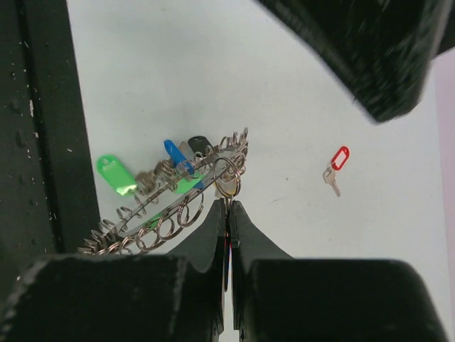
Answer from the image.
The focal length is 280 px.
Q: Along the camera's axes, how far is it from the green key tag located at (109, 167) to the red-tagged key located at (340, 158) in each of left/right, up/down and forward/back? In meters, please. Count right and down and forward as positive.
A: [0.301, -0.018, 0.173]
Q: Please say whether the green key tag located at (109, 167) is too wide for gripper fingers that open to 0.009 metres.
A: Yep
